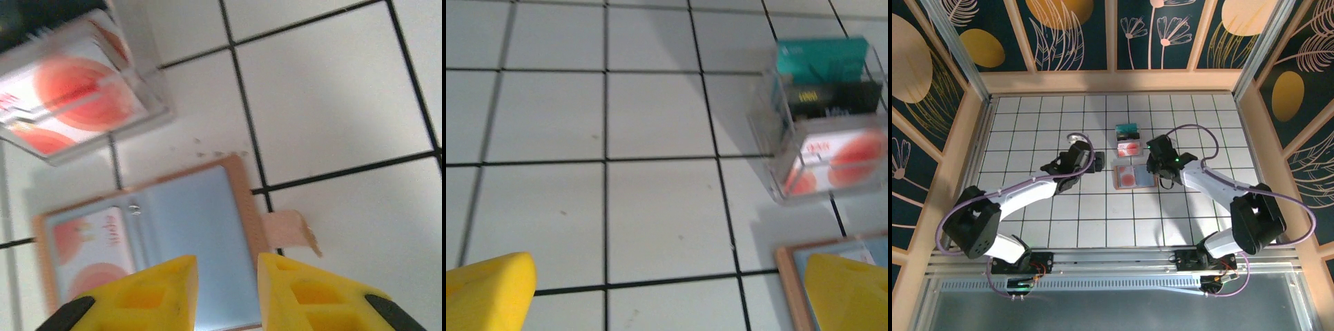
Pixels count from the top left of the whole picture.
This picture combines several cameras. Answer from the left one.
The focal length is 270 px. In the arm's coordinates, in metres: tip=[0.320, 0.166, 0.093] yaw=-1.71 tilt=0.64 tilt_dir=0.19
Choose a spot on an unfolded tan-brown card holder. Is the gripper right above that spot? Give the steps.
Unfolded tan-brown card holder: at (197, 226)
Spot straight below the gripper: (255, 239)
Error right in the picture ≈ -0.036 m
Error up in the picture ≈ 0.008 m
Picture right, in the arm's axes = (cos(yaw), sin(yaw)) = (cos(-1.71), sin(-1.71)) = (-0.139, -0.990)
Picture up, in the arm's axes = (-sin(yaw), cos(yaw)) = (0.990, -0.139)
Move = error right × picture right + error up × picture up = -0.036 × (-0.139, -0.990) + 0.008 × (0.990, -0.139) = (0.013, 0.035) m
Goal = tip + move = (0.320, 0.166) + (0.013, 0.035) = (0.333, 0.201) m
Length of the move = √(0.013² + 0.035²) = 0.037 m
Lined up (within 0.02 m)? 0.037 ≥ 0.02, so no
